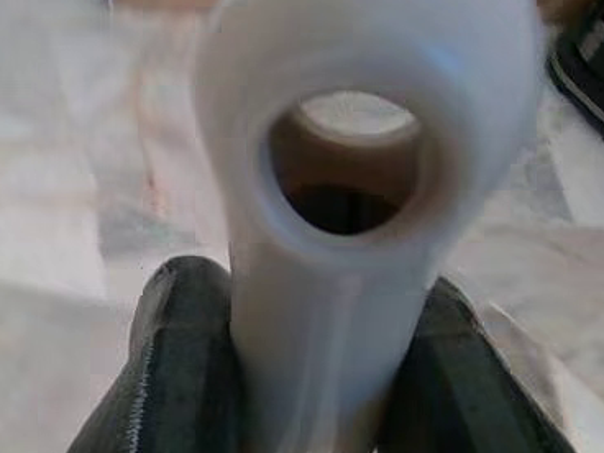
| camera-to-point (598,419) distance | 97.1 cm |
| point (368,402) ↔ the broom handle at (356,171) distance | 2.7 cm |
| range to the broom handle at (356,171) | 7.2 cm |
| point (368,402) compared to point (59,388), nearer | Point (368,402) |
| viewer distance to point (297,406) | 7.5 cm |
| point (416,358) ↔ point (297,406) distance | 1.5 cm |
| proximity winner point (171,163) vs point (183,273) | Point (183,273) |
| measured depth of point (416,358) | 7.8 cm |
